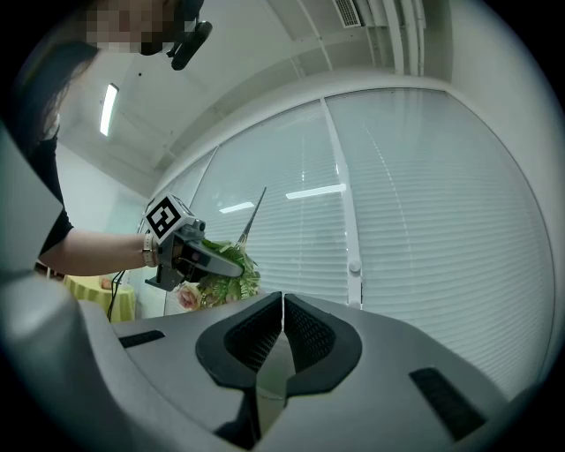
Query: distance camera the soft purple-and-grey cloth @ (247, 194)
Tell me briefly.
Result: I can't tell, because I don't see any soft purple-and-grey cloth.
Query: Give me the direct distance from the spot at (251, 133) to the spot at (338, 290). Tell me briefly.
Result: Between the spot at (251, 133) and the spot at (338, 290), the distance is 1.227 m.
